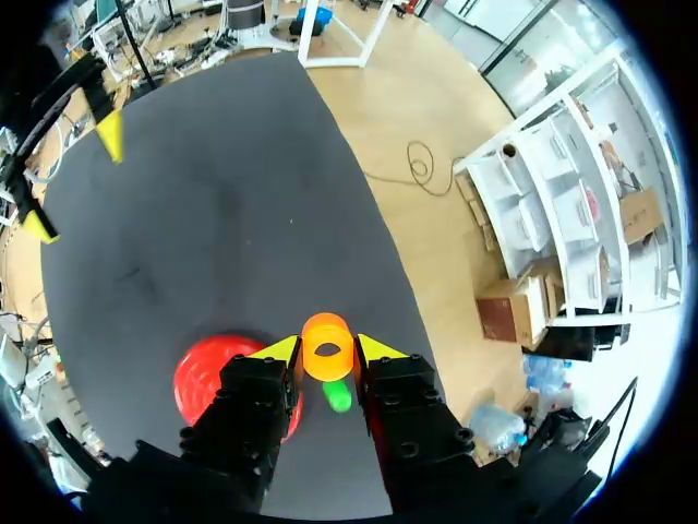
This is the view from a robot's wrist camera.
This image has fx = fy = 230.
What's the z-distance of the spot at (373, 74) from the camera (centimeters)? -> 133.6cm.
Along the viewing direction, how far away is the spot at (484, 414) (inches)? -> 41.2in.
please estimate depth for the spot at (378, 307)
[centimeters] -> 29.3cm.
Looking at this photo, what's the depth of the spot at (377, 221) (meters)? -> 0.309m.
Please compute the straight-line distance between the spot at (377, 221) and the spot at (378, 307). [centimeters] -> 11.6cm.
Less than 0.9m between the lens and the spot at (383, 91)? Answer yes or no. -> No.
